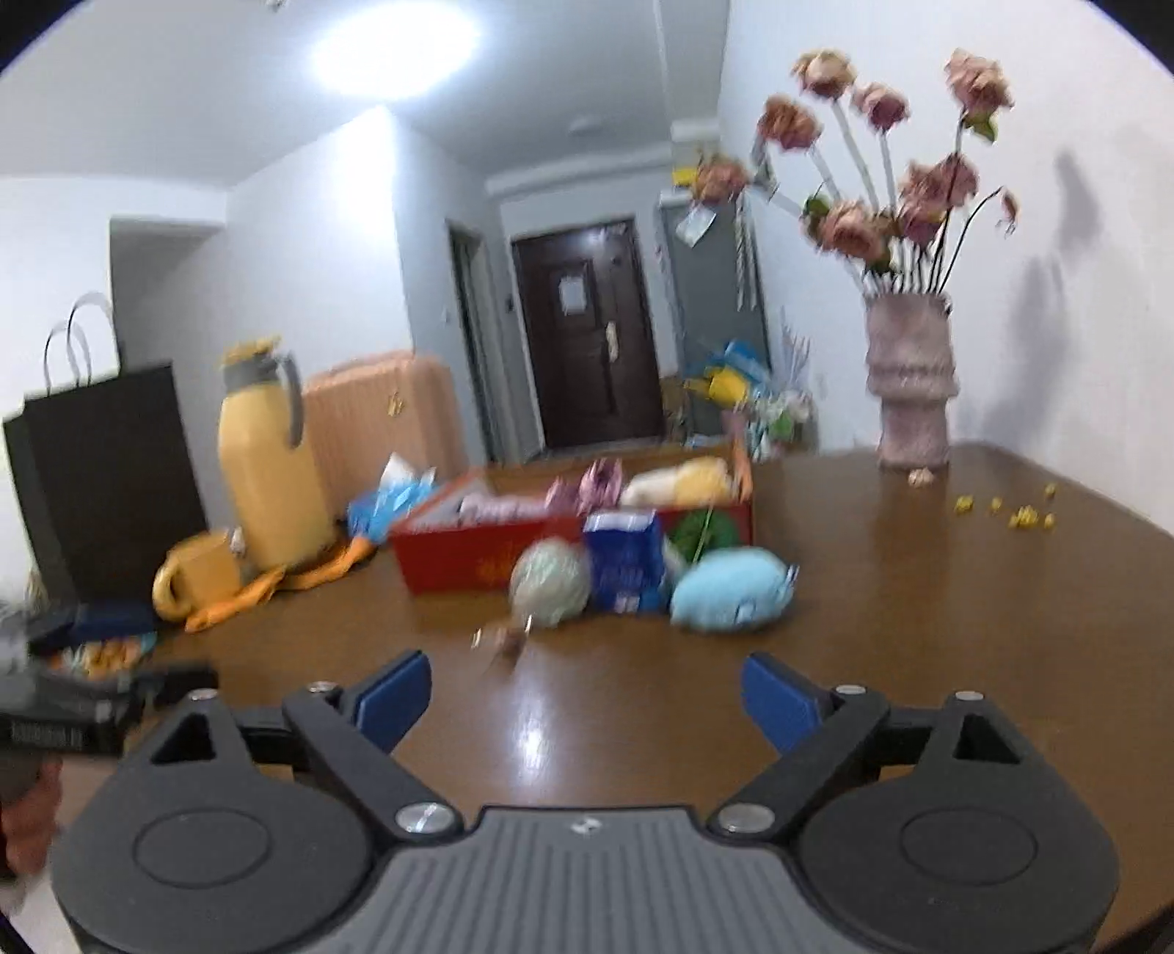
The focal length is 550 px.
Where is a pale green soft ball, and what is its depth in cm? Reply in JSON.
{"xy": [552, 580], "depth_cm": 40.8}
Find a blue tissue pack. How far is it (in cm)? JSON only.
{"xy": [624, 562], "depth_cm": 39.6}
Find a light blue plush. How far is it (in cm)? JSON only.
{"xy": [734, 599], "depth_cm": 35.3}
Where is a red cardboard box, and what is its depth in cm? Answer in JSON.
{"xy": [470, 558], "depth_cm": 48.1}
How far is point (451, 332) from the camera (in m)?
3.373
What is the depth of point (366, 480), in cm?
78.0
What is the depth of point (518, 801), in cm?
24.3
